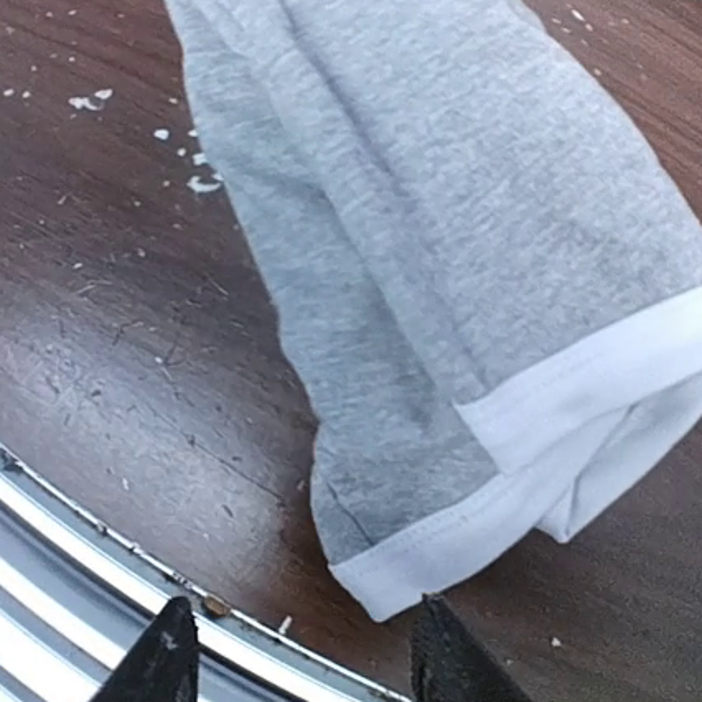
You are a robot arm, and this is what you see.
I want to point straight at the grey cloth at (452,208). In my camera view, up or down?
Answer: Up
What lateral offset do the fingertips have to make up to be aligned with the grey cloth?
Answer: 3.3 cm right
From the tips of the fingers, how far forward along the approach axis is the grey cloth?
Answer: 5.7 cm
